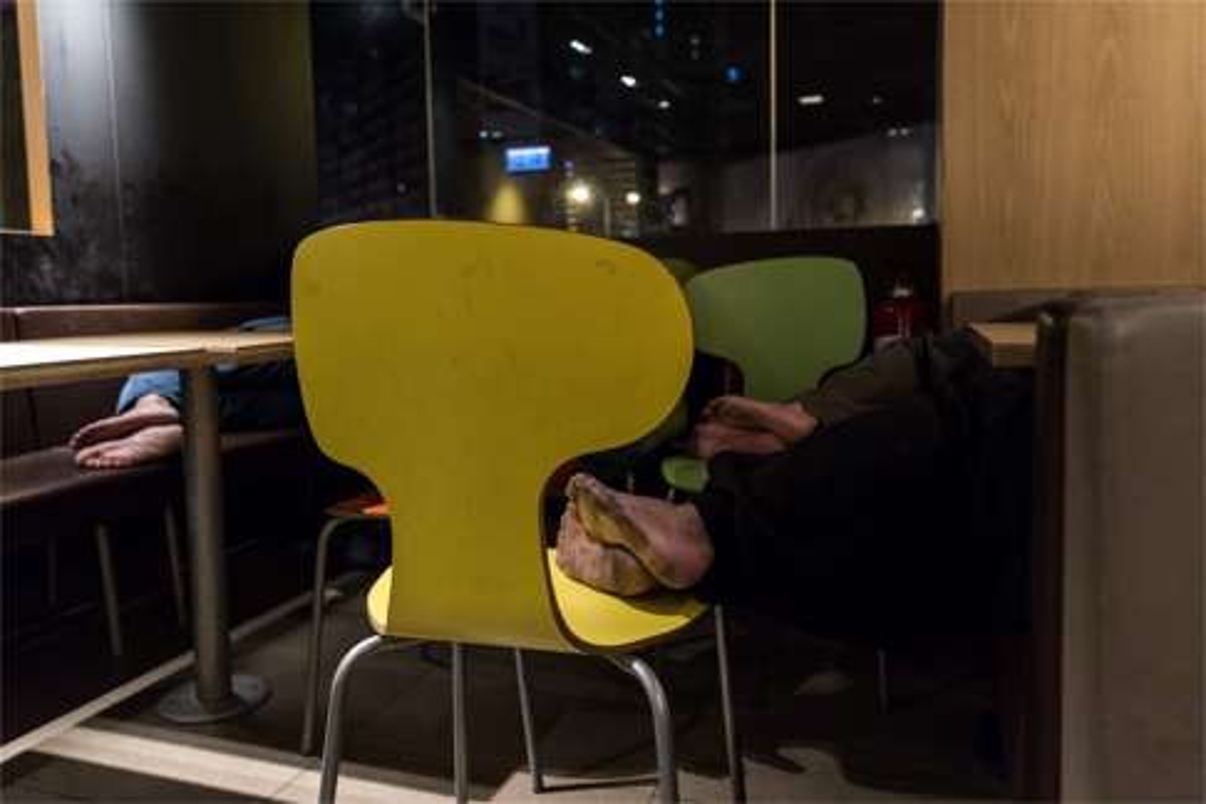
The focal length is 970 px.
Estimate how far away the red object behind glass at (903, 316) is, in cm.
279.3
